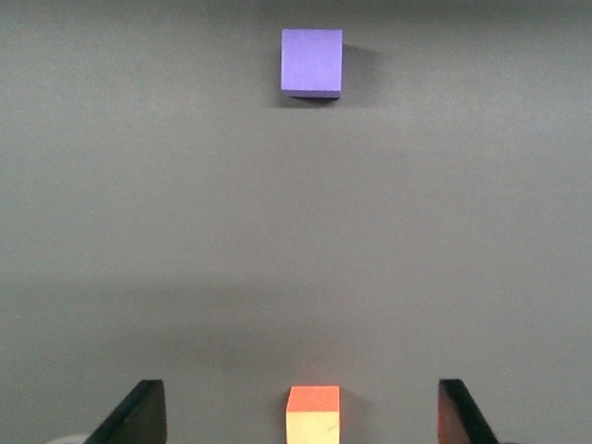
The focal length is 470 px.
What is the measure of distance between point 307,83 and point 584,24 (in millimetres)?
312

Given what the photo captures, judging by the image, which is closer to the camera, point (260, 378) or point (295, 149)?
point (295, 149)

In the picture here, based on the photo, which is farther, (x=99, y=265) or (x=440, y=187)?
(x=99, y=265)

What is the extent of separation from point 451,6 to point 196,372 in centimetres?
52.9

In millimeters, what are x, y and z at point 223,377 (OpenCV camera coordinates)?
(-92, 198, 593)

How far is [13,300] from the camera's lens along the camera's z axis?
0.60 m

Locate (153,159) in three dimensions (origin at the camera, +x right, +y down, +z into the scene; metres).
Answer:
(-0.167, -0.073, 0.560)

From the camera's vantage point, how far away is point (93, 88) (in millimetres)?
555

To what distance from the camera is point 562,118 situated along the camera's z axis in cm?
50.7

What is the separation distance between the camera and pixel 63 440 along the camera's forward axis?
62.9cm

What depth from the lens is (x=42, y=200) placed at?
581 mm

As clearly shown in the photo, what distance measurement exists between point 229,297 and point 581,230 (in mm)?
427

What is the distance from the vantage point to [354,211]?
21.48 inches

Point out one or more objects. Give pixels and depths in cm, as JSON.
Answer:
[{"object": "orange block", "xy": [313, 421], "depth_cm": 52.9}, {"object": "purple block", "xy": [312, 63], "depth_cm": 47.6}]

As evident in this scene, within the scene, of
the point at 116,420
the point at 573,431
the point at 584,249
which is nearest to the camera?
the point at 116,420

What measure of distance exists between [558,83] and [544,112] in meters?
0.03

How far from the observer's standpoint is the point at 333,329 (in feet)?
1.87

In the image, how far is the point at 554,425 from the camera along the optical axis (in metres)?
0.56
